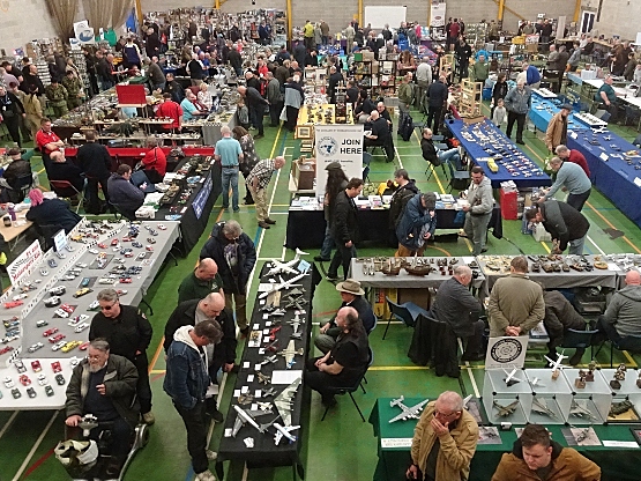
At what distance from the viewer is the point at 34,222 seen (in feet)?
29.3

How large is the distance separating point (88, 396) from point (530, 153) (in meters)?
12.0

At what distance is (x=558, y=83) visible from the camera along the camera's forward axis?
19298 millimetres

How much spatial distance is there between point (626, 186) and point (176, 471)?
9321 millimetres

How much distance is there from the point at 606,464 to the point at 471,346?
2.35 metres

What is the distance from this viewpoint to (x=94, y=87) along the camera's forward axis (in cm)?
2006

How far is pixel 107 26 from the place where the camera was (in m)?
26.0

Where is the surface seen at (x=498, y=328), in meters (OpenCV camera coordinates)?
(1.95, 0.97, 6.13)

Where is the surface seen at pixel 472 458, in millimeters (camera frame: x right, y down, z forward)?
(1251, 1785, 4595)

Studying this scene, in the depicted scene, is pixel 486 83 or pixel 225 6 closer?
pixel 486 83

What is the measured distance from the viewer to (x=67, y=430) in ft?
16.9

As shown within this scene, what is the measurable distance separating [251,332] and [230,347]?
0.32 m

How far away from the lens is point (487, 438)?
4773 millimetres

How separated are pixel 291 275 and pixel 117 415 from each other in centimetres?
275

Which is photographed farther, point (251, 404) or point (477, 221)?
point (477, 221)

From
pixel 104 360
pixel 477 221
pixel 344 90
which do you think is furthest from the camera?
pixel 344 90

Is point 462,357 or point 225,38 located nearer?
point 462,357

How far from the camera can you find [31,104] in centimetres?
1462

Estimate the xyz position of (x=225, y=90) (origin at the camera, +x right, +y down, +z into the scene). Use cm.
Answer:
(-288, -456, 1751)

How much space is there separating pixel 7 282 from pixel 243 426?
5952 mm

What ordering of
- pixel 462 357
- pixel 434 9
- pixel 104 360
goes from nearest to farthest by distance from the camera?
pixel 104 360 → pixel 462 357 → pixel 434 9

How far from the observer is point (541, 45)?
85.7 ft

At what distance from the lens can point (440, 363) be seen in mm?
6759
